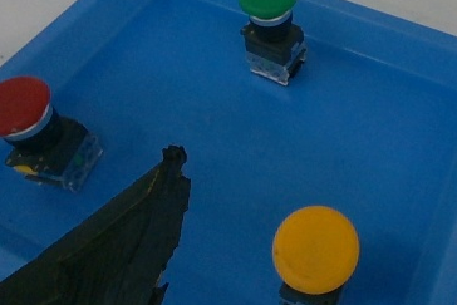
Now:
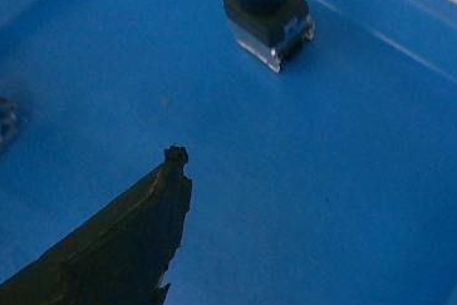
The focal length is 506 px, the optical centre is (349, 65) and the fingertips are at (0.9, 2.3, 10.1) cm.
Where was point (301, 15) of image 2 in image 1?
[300, 41]
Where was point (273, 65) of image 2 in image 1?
[282, 81]
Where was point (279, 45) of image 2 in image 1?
[287, 64]
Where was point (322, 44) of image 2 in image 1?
[312, 63]
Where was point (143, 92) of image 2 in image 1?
[189, 114]
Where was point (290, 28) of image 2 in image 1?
[294, 50]
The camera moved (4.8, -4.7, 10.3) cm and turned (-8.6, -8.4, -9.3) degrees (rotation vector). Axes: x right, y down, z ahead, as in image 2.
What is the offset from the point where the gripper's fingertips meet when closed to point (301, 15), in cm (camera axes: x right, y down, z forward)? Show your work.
Match in image 1: (300, 41)
Lens distortion: small
Without the rotation = (300, 41) rotated by (8.6, 8.4, 9.3) degrees = (385, -38)
Parallax in x = 385 - 301 = 84 px
Pixels from centre = 385 - 349 = 36 px
Depth = (focal length * move right - pixels from centre * move ahead) / parallax = (506 * 4.8 - 36 * 10.3) / 84 = (2428.8 - 370.8) / 84 = 2058 / 84 = 24.5 cm
Right of the camera = (x - centre x) * depth / focal length = (301 - 349) * 24.5 / 506 = -2.3 cm
Down from the camera = (y - centre y) * depth / focal length = (15 - 65) * 24.5 / 506 = -2.4 cm
Offset = (right, down, depth) - fingertips = (-2.3, -2.4, 24.5) - (0.9, 2.3, 10.1) = (-3.2, -4.7, 14.4) cm
Between the fingers? no
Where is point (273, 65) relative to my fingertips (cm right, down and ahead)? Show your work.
Match in image 1: (282, 81)
Lens distortion: small
Without the rotation = (282, 81) rotated by (8.6, 8.4, 9.3) degrees = (361, 0)
Parallax in x = 361 - 273 = 88 px
Pixels from centre = 361 - 349 = 12 px
Depth = (focal length * move right - pixels from centre * move ahead) / parallax = (506 * 4.8 - 12 * 10.3) / 88 = (2428.8 - 123.6) / 88 = 2305.2 / 88 = 26.2 cm
Right of the camera = (x - centre x) * depth / focal length = (273 - 349) * 26.2 / 506 = -3.9 cm
Down from the camera = (y - centre y) * depth / focal length = (65 - 65) * 26.2 / 506 = 0.0 cm
Offset = (right, down, depth) - fingertips = (-3.9, 0.0, 26.2) - (0.9, 2.3, 10.1) = (-4.8, -2.3, 16.1) cm
Between the fingers? no
